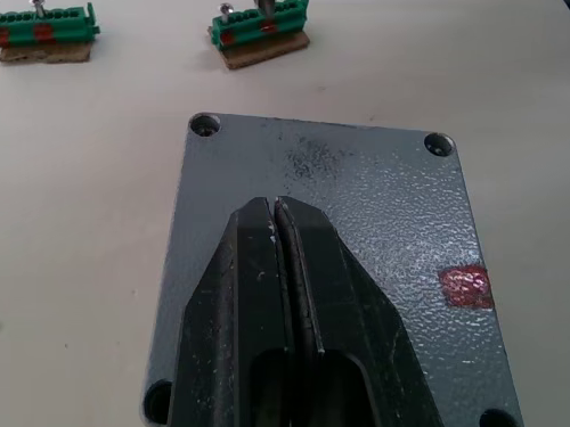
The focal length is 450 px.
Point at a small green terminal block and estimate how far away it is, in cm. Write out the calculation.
Position in the image: (233, 29)
Endpoints: (211, 35), (306, 10)
Size in the image = √((306 - 211)² + (35 - 10)²) = 98 px
Real size ≈ 4.6 cm
Depth = focal length × real size / size in the image = 450 × 4.6 / 98 = 21.1 cm
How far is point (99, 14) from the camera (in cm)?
23.7
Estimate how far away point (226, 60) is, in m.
0.21
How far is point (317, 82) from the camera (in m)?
0.21
